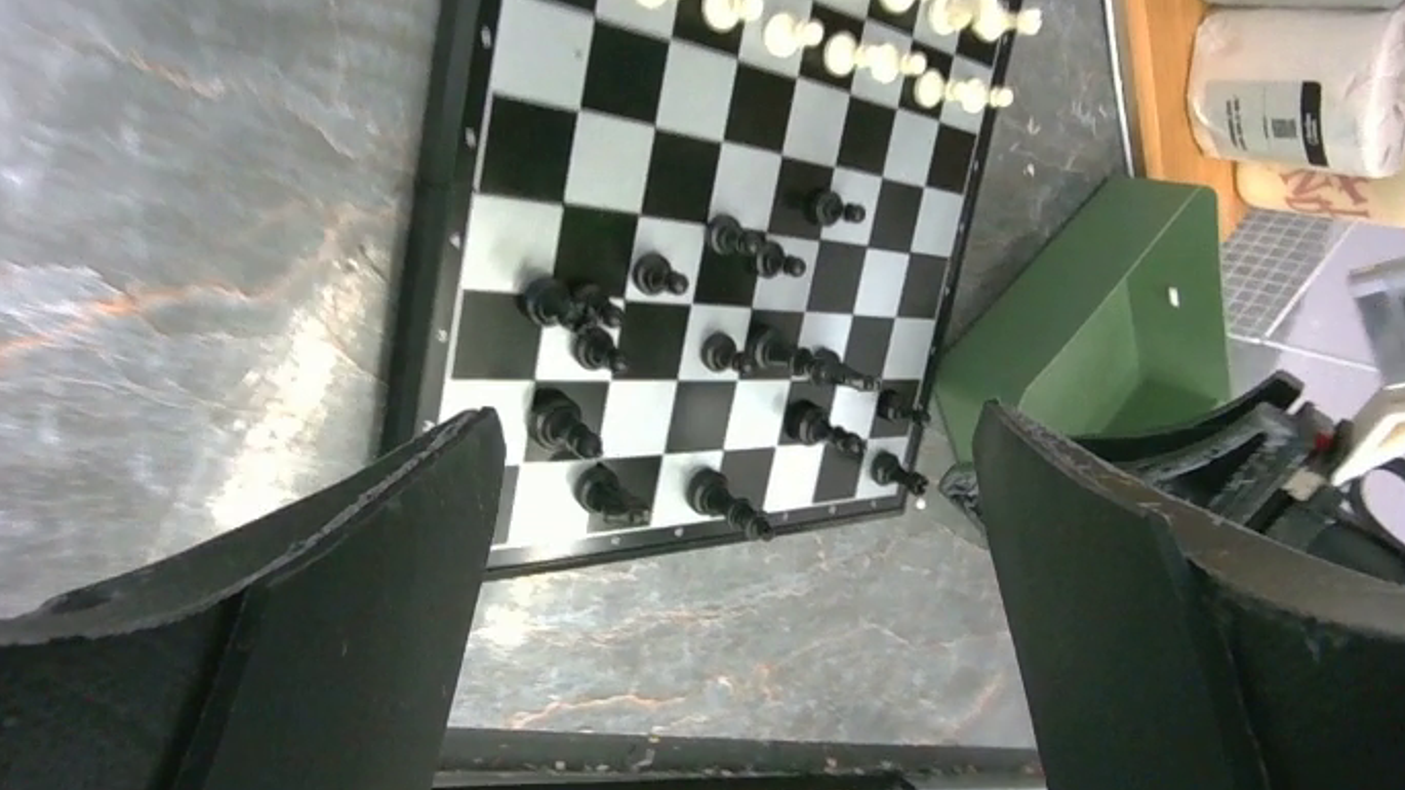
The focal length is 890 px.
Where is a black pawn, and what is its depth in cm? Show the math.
Position in the image: (712, 501)
Endpoints: (689, 482), (771, 525)
Size in pixels = √((771 − 689)² + (525 − 482)²) = 93 px
Actual size ≈ 4.0 cm
Distance = focal length × actual size ÷ size in pixels = 890 × 4.0 ÷ 93 = 38.3 cm
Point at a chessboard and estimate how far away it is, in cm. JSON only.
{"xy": [725, 46], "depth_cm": 33.5}
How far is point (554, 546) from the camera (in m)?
0.342
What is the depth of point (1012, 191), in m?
0.502
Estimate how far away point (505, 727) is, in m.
0.370
